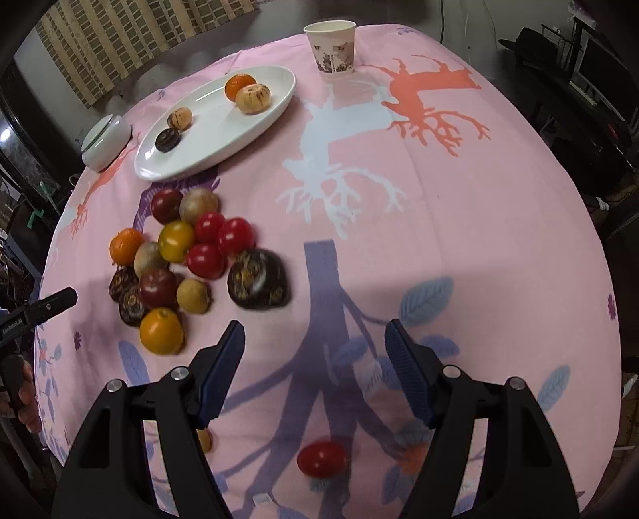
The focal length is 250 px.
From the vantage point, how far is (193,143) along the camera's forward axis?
11.18 inches

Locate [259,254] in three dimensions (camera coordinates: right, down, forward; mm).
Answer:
(-40, -5, 168)

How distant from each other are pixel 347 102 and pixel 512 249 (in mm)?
238

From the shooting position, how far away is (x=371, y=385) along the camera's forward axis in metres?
0.143

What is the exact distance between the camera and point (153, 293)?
0.559 ft

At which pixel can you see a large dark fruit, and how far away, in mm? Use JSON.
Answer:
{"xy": [257, 278], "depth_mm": 162}

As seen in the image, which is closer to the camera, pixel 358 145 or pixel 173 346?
pixel 173 346

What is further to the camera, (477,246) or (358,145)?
(358,145)

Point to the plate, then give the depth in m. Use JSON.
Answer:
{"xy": [224, 132], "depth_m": 0.277}

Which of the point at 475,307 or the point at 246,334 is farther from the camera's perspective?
the point at 246,334

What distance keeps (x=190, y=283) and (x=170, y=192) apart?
0.343 feet

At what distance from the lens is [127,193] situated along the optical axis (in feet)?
0.943

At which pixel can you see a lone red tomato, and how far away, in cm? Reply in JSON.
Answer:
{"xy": [321, 458], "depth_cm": 11.0}

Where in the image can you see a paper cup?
(331,48)

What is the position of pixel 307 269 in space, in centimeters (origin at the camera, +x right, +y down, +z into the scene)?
(-0.7, 0.6, 18.4)

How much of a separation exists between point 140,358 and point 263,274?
0.538ft

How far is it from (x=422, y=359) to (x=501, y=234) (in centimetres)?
14.0

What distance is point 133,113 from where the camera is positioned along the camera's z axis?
1.452 ft

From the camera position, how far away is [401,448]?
0.120 m

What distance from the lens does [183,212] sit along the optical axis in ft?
0.667

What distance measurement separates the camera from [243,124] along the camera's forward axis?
273 mm
